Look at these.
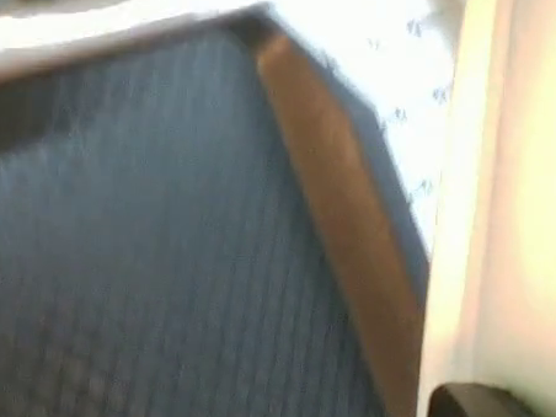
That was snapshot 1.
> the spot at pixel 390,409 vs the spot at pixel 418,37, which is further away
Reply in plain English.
The spot at pixel 418,37 is the more distant one.
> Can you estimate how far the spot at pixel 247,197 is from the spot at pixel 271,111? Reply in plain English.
approx 1.9 inches
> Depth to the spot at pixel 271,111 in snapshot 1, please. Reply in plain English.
Somewhere near 19.5 inches.
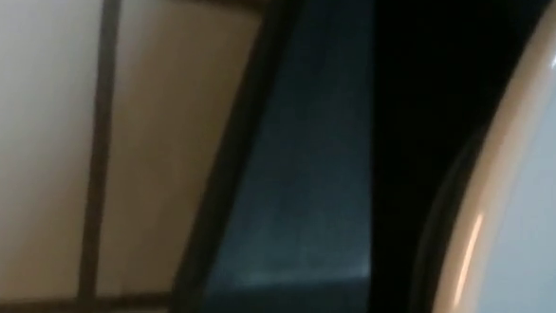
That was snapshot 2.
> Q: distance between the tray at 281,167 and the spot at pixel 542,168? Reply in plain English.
approx 2.5 inches
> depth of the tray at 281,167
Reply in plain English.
Looks like 3.8 inches.
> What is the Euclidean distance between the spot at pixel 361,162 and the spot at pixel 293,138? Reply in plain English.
approx 0.4 inches
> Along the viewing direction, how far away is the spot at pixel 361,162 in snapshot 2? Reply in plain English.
I'd say 4.1 inches.
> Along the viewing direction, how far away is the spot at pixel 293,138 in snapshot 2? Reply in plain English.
Approximately 3.9 inches.
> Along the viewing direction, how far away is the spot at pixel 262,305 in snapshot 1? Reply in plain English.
About 18.2 inches from the camera.
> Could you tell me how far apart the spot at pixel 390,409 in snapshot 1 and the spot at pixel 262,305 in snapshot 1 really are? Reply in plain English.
About 3.7 inches.
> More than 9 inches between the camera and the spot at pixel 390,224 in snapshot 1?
yep
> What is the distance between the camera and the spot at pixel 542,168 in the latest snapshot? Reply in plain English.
The camera is 5.7 inches from the spot at pixel 542,168 in the latest snapshot.
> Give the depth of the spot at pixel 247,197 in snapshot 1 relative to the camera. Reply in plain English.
18.4 inches, roughly.
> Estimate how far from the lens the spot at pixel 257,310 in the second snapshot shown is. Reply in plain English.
Roughly 3.7 inches from the viewpoint.
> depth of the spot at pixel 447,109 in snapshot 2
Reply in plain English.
5.2 inches, roughly.
